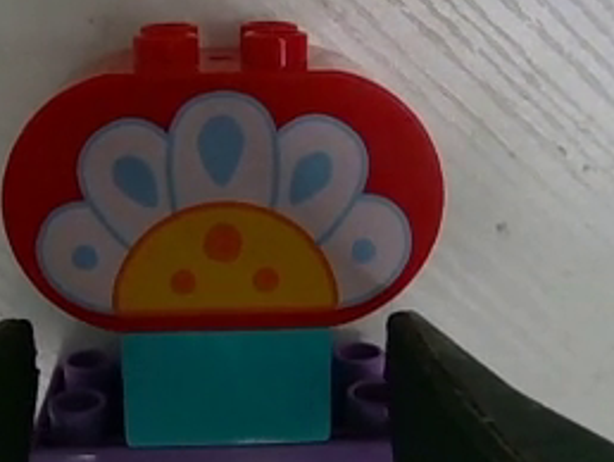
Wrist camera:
Where along the depth axis is the surface at (434, 453), counting from the camera? [centimetres] Tell me briefly.
Answer: 11.1 centimetres, roughly.
From the camera's viewpoint, is the surface at (531, 136) closer in than the surface at (293, 146)?
Answer: no
The surface at (127, 148) — depth? [centimetres] Tell me briefly.
Answer: 13.0 centimetres.
